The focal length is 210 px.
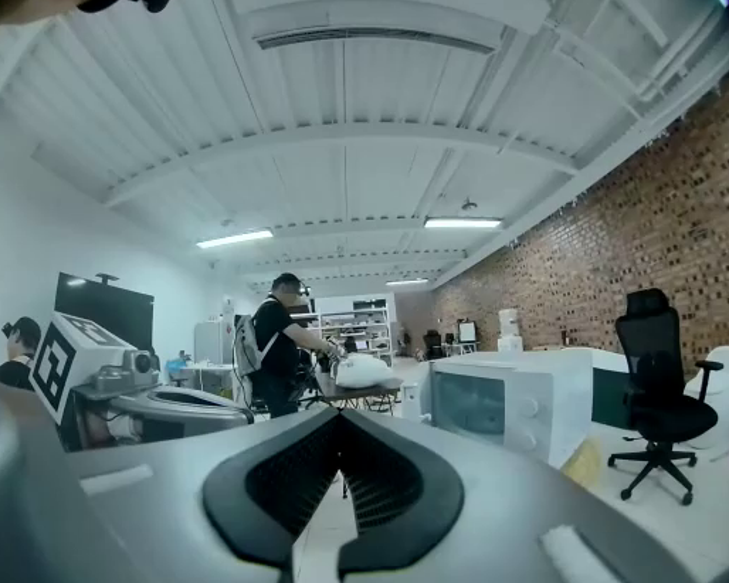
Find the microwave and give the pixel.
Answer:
(515, 400)

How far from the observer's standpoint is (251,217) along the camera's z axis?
114.37 inches

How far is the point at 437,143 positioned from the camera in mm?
1782

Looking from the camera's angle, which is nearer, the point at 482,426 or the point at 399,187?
the point at 482,426

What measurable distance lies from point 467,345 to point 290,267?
4.17m

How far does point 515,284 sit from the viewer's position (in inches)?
132.03

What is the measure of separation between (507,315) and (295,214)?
12.093 feet

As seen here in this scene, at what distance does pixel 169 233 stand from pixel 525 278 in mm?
5870

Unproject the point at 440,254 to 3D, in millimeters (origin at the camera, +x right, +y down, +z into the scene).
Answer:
(1648, -812, 4577)

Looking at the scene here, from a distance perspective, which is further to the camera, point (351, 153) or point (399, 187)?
point (399, 187)

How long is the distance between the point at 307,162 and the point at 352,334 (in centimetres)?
343.2

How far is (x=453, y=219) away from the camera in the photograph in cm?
275.2

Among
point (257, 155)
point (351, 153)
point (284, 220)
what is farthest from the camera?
point (284, 220)

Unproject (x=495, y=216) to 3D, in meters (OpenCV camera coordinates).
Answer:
(2.273, -1.324, 3.396)

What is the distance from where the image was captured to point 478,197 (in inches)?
114.81

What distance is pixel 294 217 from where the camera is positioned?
3097 millimetres

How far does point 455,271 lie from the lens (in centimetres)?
476.5

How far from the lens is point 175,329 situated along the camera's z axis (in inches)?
106.00
